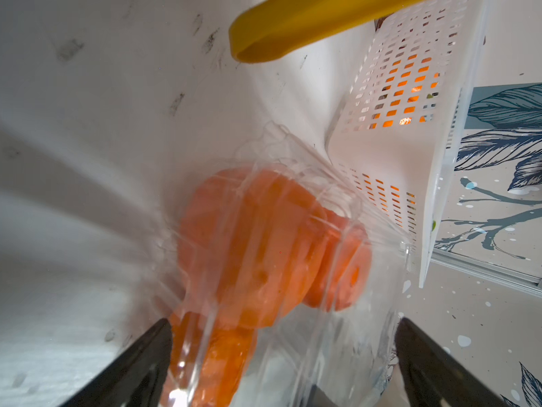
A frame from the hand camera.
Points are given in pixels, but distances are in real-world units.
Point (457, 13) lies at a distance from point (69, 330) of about 33.0cm.
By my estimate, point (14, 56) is 7.4cm from the camera.
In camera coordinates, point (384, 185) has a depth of 19.6cm.
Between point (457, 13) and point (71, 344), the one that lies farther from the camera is point (457, 13).
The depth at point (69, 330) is 10.2cm.
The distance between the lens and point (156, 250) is 12.3cm.
